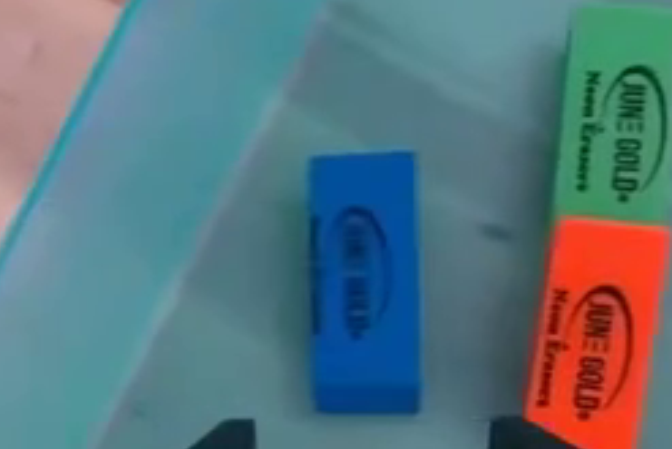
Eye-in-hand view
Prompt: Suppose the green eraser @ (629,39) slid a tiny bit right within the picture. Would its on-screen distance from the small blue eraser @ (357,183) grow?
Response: yes

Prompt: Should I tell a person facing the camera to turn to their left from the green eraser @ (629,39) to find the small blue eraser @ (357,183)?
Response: no

